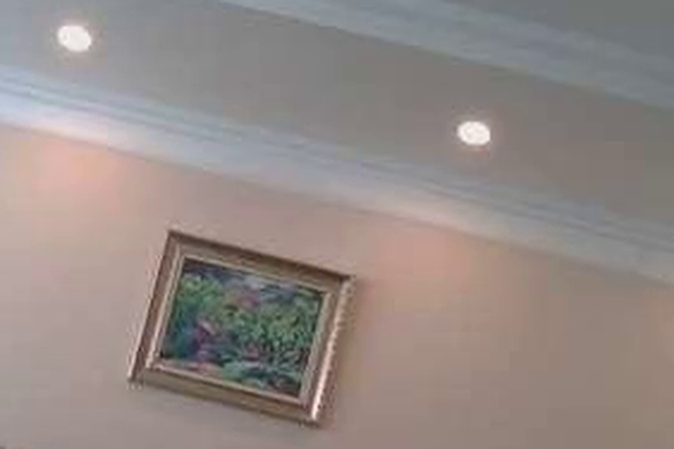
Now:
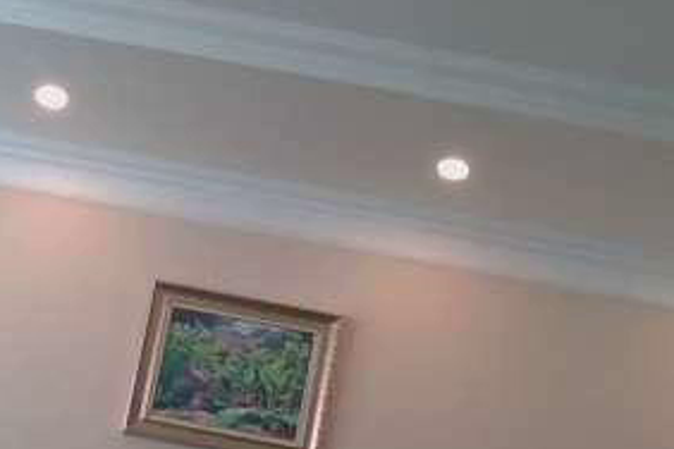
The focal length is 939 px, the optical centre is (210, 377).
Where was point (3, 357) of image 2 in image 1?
[13, 297]
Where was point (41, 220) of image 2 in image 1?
[58, 163]
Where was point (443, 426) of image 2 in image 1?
[448, 391]
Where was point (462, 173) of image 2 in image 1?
[482, 136]
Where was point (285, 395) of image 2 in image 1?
[292, 352]
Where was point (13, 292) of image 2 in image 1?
[26, 233]
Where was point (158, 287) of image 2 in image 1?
[171, 237]
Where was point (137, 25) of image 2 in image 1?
out of view
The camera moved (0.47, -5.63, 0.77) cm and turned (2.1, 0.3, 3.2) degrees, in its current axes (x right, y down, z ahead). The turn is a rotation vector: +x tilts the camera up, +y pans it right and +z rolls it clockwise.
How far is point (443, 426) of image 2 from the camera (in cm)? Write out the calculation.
Same point in image 1: (448, 391)
Lens distortion: small
Without the rotation = (448, 391) rotated by (-2.1, -0.3, -3.2) degrees = (444, 412)
Shift in y = 412 − 426 = -14 px
Pixels from centre = 412 − 377 = 35 px
Depth = (focal length × move down − pixels from centre × move ahead) ÷ shift = (939 × (-5.63) − 35 × 0.77) ÷ (-14) = (-5286.57 − 26.95) ÷ (-14) = -5313.52 ÷ (-14) = 379.5 cm
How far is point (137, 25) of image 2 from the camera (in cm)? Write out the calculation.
Same point in image 1: out of view, so can't triangulate
Depth by eye ≈ 299.6 cm
